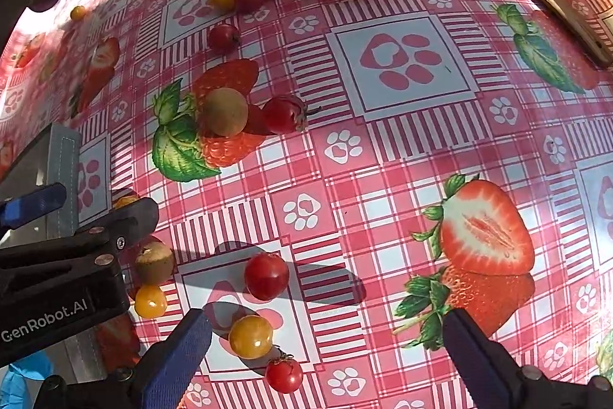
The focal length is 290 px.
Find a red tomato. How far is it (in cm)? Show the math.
Location: (266, 273)
Edge pixels: (250, 259), (281, 291)
Size in the image = √((281 - 250)² + (291 - 259)²) = 45 px
True size ≈ 2.2 cm
Distance from the camera = focal length × true size / size in the image = 290 × 2.2 / 45 = 14.2 cm
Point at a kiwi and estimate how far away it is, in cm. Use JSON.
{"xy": [153, 265], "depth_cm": 14.5}
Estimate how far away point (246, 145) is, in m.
0.159
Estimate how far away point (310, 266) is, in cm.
15.0
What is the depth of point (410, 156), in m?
0.146
